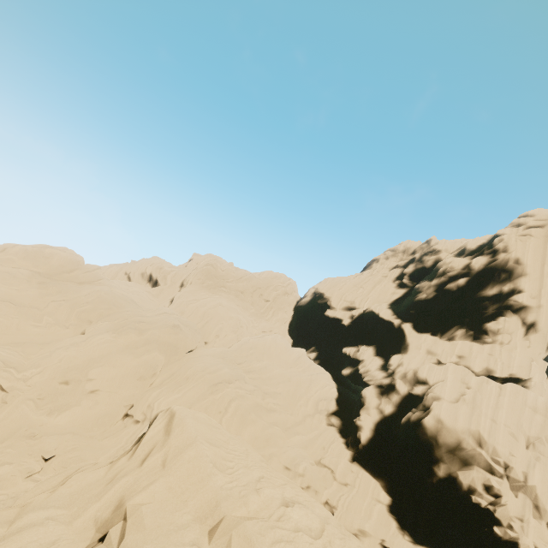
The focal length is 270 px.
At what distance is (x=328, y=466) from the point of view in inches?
1013

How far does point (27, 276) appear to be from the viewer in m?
27.6

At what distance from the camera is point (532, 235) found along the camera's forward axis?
93.2 feet

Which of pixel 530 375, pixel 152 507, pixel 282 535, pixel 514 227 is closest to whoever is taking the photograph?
pixel 282 535

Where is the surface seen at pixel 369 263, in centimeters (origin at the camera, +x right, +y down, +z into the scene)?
(1972, -221, 5659)

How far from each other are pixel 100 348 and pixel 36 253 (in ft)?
50.4

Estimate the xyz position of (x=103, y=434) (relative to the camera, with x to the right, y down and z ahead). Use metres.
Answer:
(-14.29, 13.43, 22.92)

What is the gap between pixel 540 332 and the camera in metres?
26.8

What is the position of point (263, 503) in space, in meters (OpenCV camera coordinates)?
(-0.21, 4.58, 5.45)

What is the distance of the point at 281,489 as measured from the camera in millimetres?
6070

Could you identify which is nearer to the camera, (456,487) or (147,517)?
(147,517)

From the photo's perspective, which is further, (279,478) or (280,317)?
(280,317)

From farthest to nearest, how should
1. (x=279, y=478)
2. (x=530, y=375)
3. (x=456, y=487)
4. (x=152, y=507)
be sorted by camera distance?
(x=530, y=375)
(x=456, y=487)
(x=279, y=478)
(x=152, y=507)

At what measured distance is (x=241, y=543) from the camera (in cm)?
449

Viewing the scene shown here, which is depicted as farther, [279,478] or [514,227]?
[514,227]

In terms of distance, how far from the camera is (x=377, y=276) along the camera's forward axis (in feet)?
157

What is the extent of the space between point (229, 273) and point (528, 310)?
4159 cm

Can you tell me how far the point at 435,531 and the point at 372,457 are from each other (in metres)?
6.40

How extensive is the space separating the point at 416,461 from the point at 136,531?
26623mm

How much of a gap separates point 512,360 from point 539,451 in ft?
23.4

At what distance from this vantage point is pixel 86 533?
541 centimetres

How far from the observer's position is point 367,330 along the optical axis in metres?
38.2

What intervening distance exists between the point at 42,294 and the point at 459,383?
3980cm
